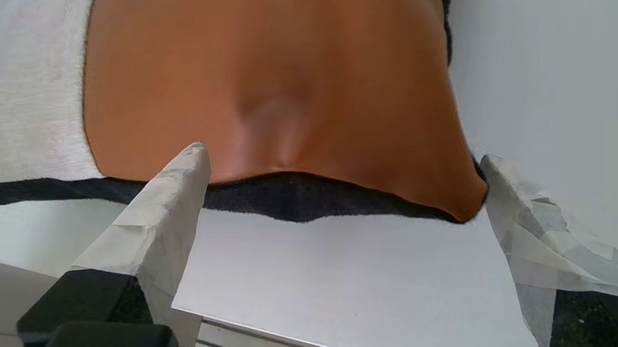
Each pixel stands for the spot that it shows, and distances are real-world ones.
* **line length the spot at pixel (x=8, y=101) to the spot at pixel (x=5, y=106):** 0.4 centimeters
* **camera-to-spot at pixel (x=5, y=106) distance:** 21.1 centimeters
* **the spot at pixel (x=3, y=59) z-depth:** 21.8 centimeters
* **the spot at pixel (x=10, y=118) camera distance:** 21.0 centimeters
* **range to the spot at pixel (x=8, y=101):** 21.1 centimeters
